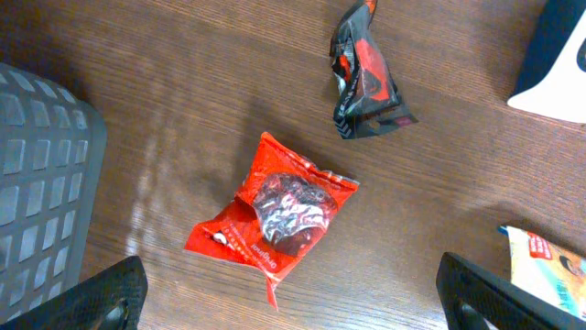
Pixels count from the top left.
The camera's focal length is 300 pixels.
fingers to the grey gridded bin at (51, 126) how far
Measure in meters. Approximately 0.237 m
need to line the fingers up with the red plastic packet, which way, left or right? Left
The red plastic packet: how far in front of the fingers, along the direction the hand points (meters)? Approximately 0.159 m
